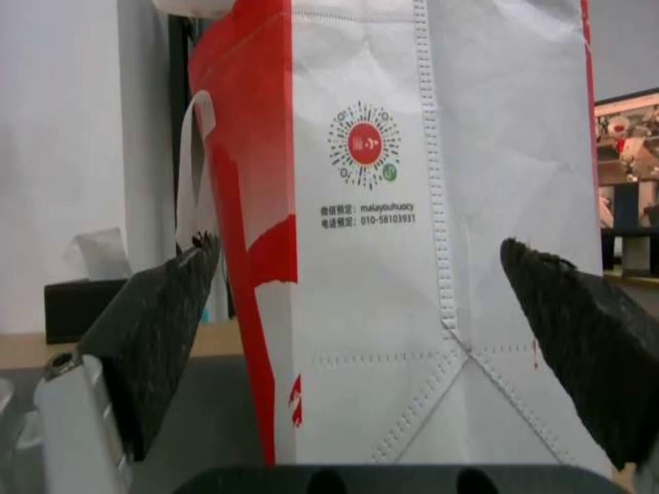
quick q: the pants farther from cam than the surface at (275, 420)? I'd need a view that shows the pants, and this one doesn't.
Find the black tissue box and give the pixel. (79, 302)
